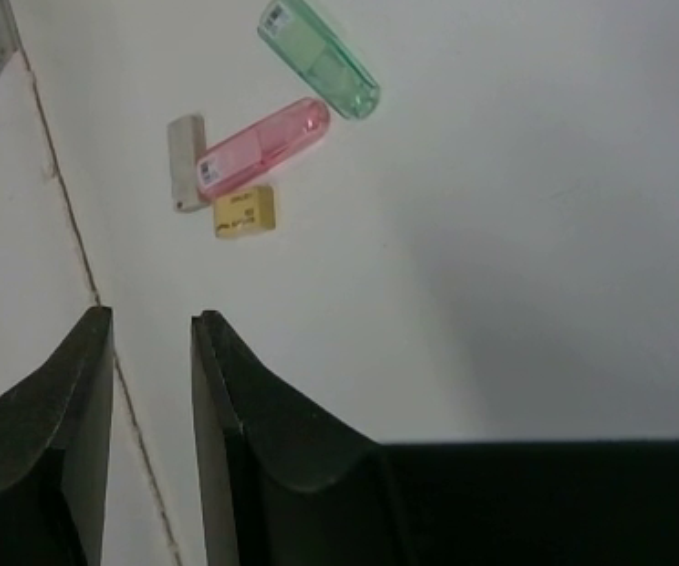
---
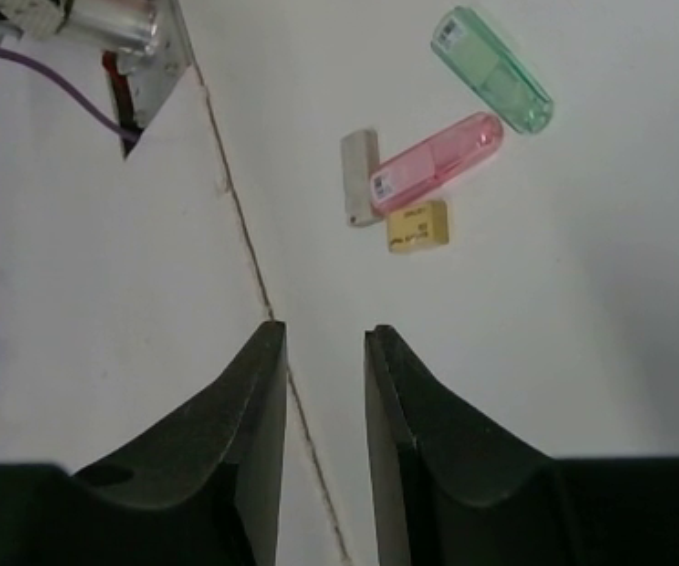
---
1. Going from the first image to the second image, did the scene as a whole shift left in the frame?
no
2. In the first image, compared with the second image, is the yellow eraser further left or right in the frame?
left
